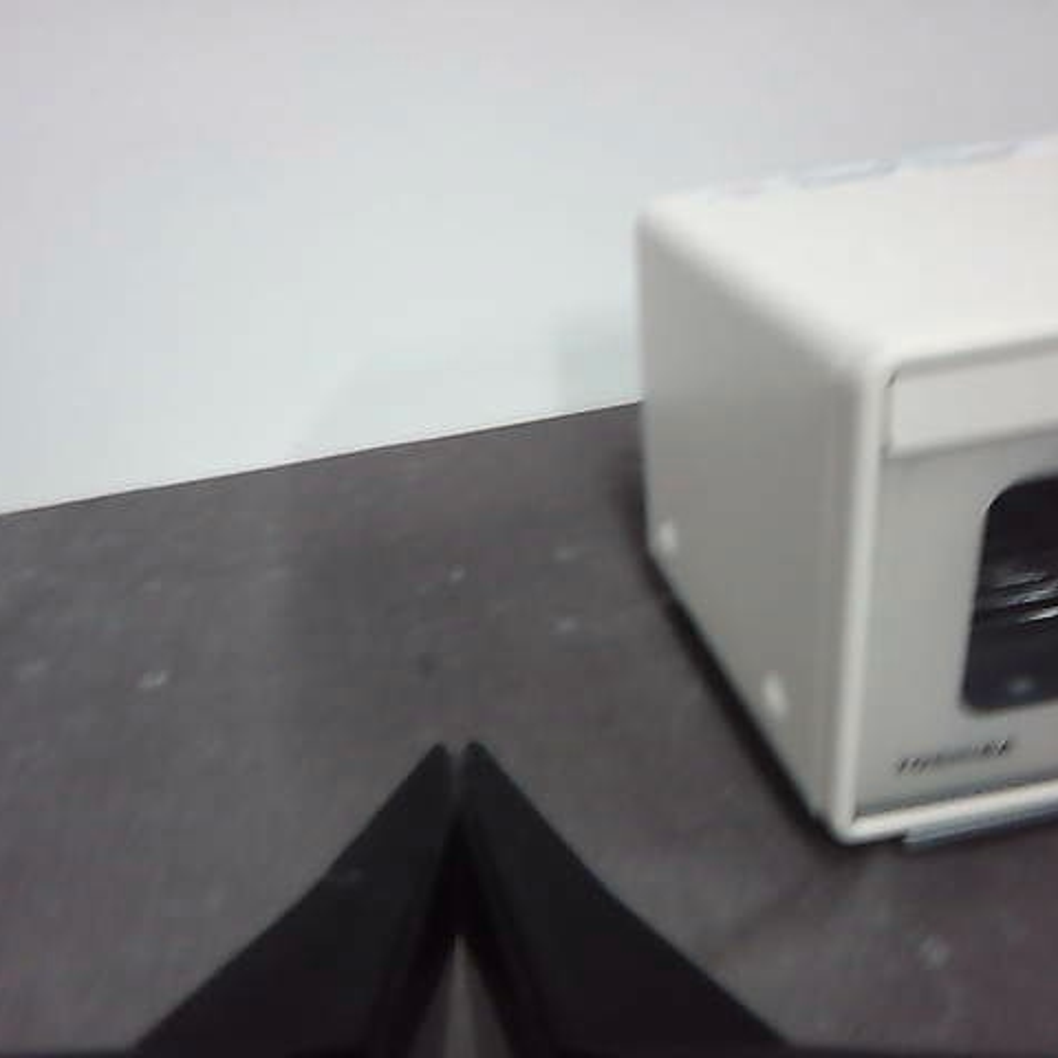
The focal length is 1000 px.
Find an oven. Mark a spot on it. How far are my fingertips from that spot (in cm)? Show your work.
Where the fingertips would meet: pixel (467, 770), depth ≈ 12.3 cm
Oven: pixel (909, 488), depth ≈ 27.8 cm
Ahead = object depth − fingertip depth = 27.8 − 12.3 = 15.5 cm
Right of the fingertips ≈ 12.3 cm
Down from the fingertips ≈ -4.1 cm
Straight-line distance = √(ahead² + right² + down²) = √(15.5² + 12.3² + (-4.1)²) = 20.2 cm
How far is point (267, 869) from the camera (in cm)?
40.3
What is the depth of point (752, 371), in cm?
32.9
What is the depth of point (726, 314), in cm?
34.5
